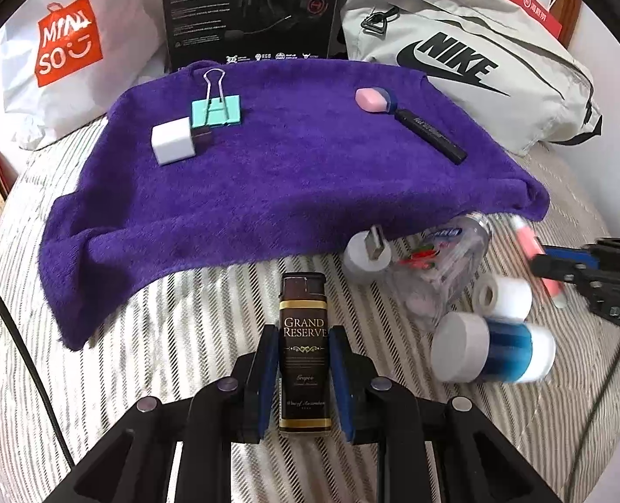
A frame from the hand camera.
1. Estimate the depth separation of the pink-and-blue eraser at pixel (375, 99) relative to point (279, 265).
roughly 8.2 centimetres
2. Which one's nearer, the white roll at pixel (505, 296) or the blue-and-white jar at pixel (495, 351)?
the blue-and-white jar
3. Between the teal binder clip at pixel (216, 109) and the blue-and-white jar at pixel (495, 351), how far is it?
roughly 25.6 centimetres
4. Does the grey Nike bag at pixel (482, 68) lie beyond 40 centimetres of the camera? Reply YES or NO.
NO
5. Which is at less depth: the black marker at pixel (431, 135) or the grey plug at pixel (368, 257)?
the grey plug
6. Determine whether the purple towel at pixel (290, 181) is located at a distance greater than 9.9 centimetres from the camera. Reply YES or NO.
YES
7. Estimate depth: the teal binder clip at pixel (216, 109).
roughly 19.6 centimetres
